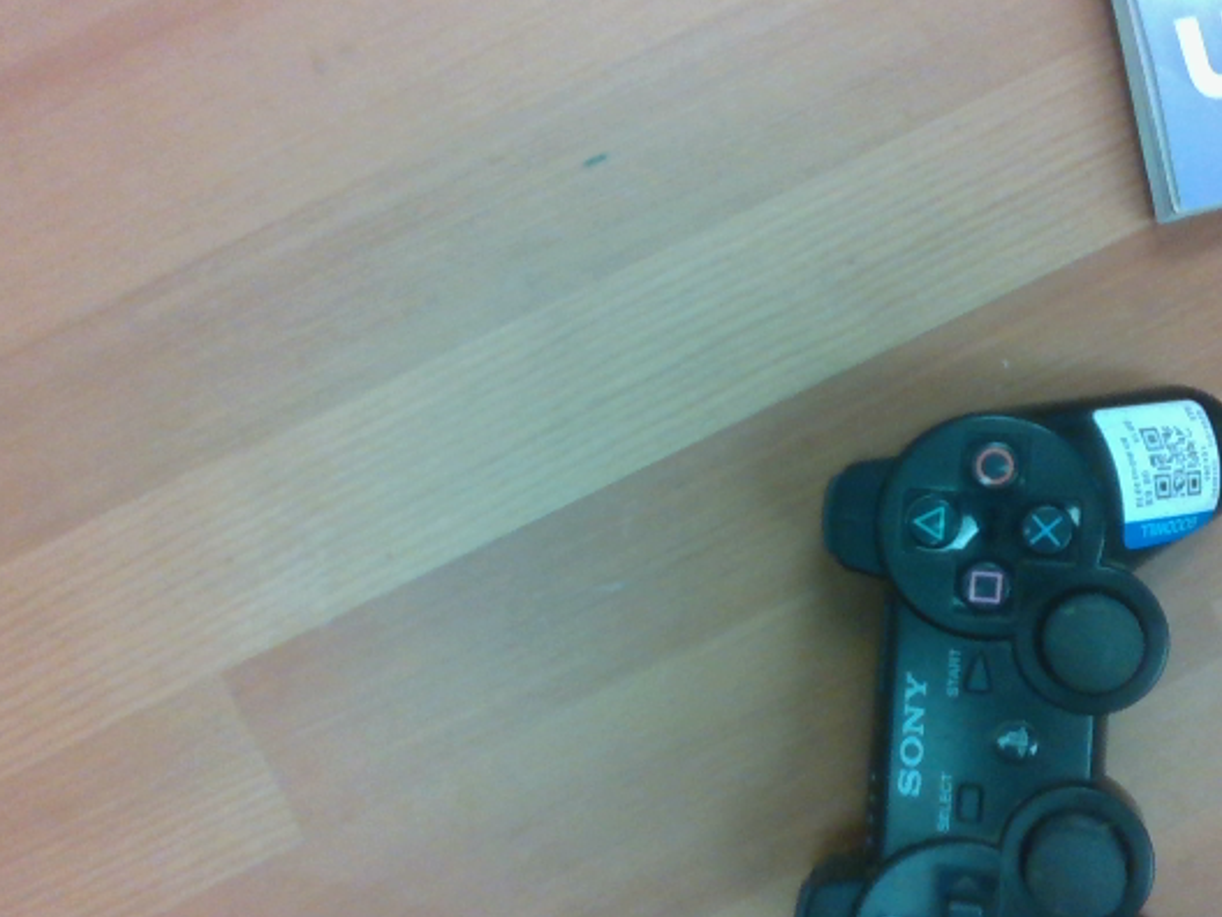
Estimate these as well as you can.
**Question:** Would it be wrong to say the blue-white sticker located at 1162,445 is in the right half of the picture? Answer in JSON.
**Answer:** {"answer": "no"}

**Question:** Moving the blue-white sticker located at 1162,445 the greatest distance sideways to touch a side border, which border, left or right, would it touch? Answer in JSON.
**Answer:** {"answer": "left"}

